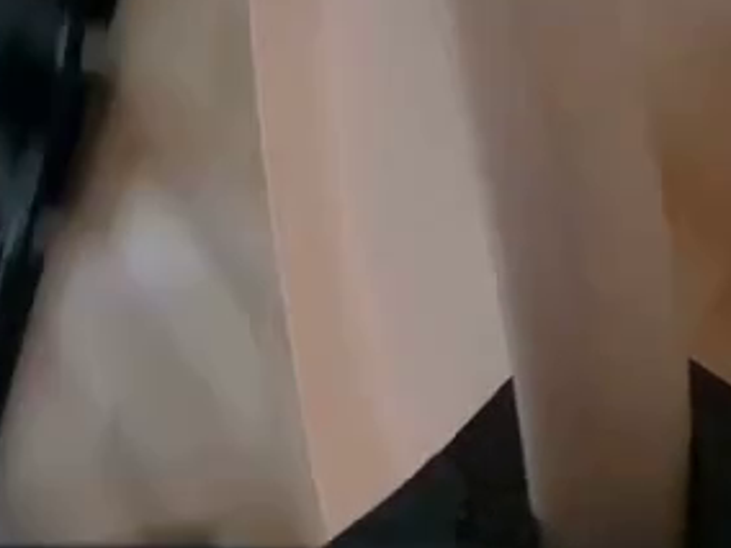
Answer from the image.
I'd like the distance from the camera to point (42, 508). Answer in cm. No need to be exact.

That's 55 cm.

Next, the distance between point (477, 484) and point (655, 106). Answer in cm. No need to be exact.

They're about 17 cm apart.

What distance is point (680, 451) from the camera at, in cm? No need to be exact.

I'd estimate 7 cm.

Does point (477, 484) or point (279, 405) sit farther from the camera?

Point (279, 405) lies farther out.

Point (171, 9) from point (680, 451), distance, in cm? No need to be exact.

~41 cm

